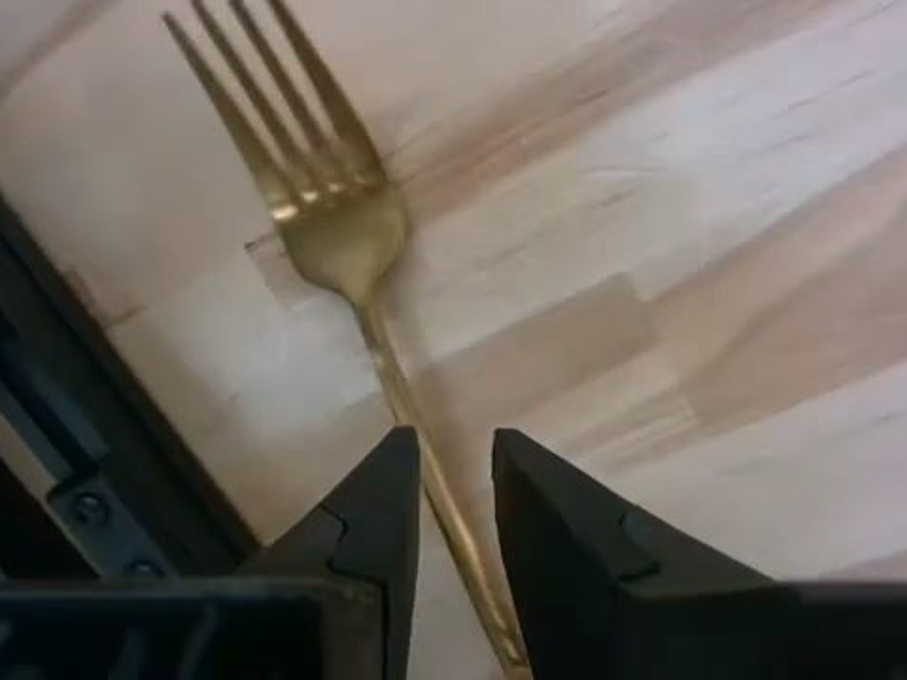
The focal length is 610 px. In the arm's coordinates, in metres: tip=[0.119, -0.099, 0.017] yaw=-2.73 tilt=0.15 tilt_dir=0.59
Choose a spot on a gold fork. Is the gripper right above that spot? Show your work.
Gold fork: at (329, 191)
Where the gripper would land: (466, 374)
Gap right in the image ≈ -0.029 m
Gap up in the image ≈ 0.041 m
Image right, in the arm's axes = (cos(yaw), sin(yaw)) = (cos(-2.73), sin(-2.73)) = (-0.916, -0.400)
Image up, in the arm's axes = (-sin(yaw), cos(yaw)) = (0.400, -0.916)
Move = gap right · image right + gap up · image up = -0.029 · (-0.916, -0.400) + 0.041 · (0.400, -0.916) = (0.043, -0.026) m
Target = tip + move = (0.119, -0.099) + (0.043, -0.026) = (0.162, -0.125) m
Distance to move = √(0.043² + (-0.026)²) = 0.050 m
Lined up (within 0.02 m)? 0.050 ≥ 0.02, so no
